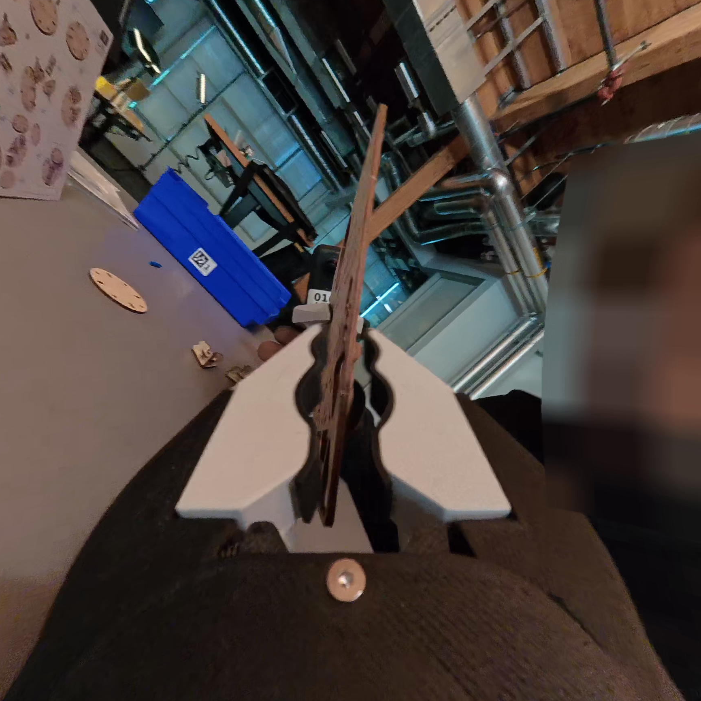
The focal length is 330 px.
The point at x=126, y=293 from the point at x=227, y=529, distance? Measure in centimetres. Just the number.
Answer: 32.5
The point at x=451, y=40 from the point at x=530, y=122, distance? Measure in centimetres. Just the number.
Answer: 78.6
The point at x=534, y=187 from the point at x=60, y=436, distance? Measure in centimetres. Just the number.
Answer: 395.5
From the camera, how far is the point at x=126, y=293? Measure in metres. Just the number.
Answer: 0.310
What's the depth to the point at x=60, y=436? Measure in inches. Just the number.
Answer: 5.8
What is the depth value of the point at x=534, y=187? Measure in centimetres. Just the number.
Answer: 320.3
